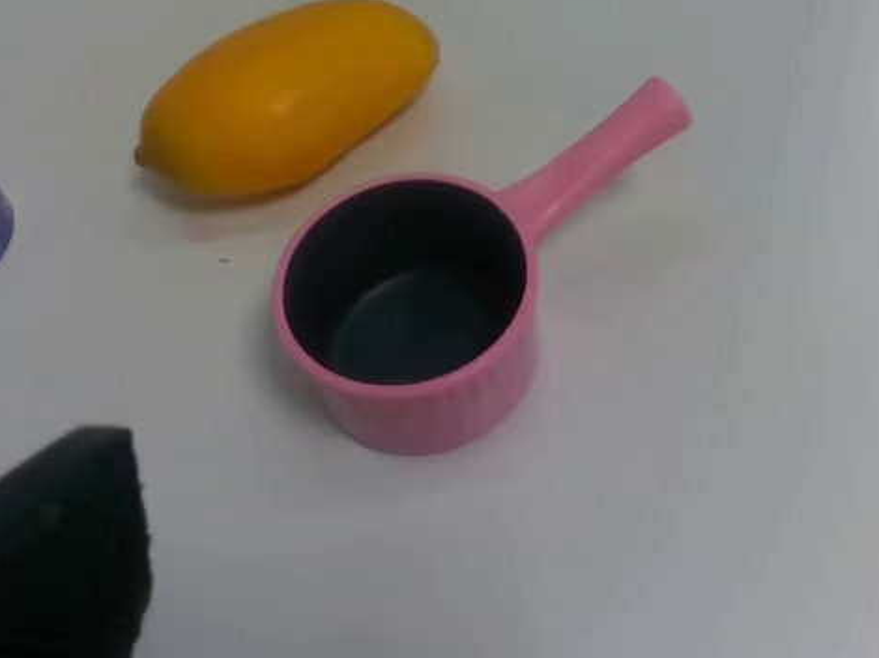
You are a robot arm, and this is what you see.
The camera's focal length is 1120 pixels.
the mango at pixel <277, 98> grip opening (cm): 6.1
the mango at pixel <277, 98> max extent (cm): 11.1
